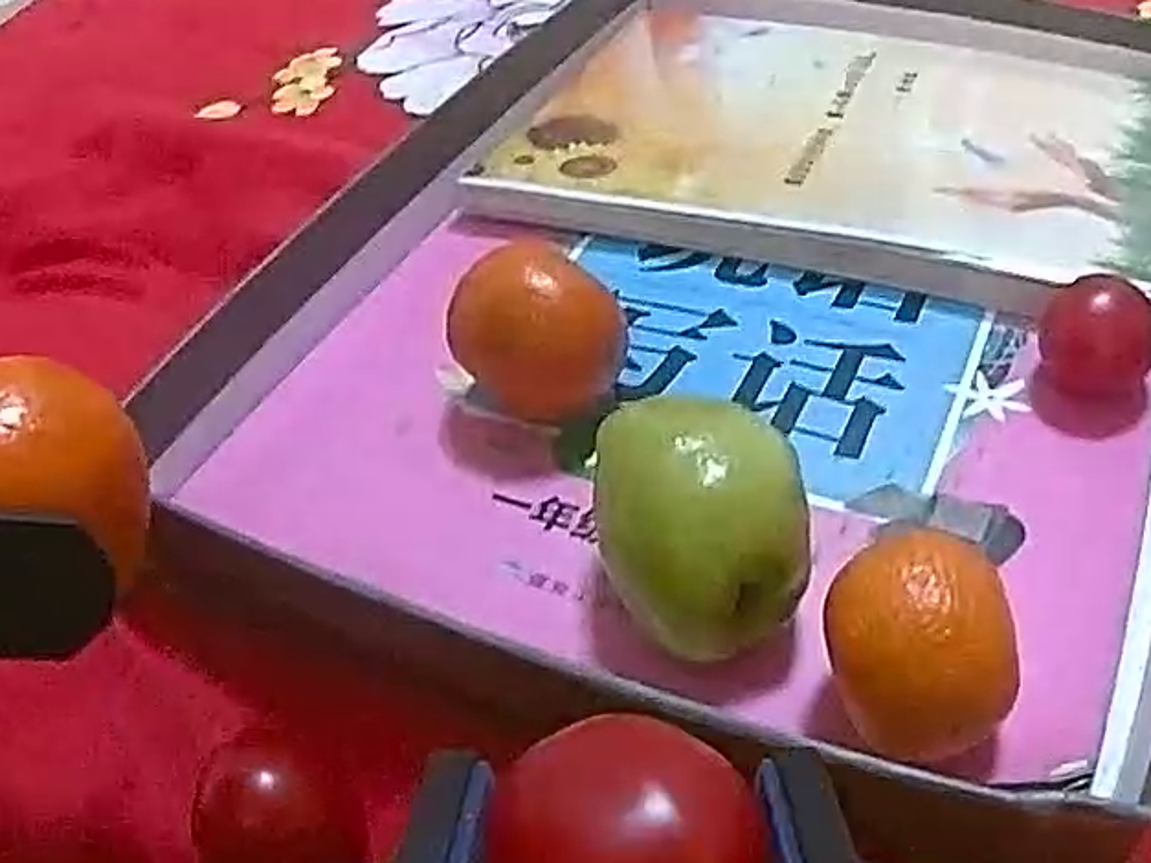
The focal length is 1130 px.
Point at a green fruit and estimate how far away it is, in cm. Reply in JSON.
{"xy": [700, 494], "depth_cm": 19.4}
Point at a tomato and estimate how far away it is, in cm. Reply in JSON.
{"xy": [619, 834], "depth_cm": 10.2}
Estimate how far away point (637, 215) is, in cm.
30.2
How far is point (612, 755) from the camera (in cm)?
10.9
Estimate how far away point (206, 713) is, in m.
0.218
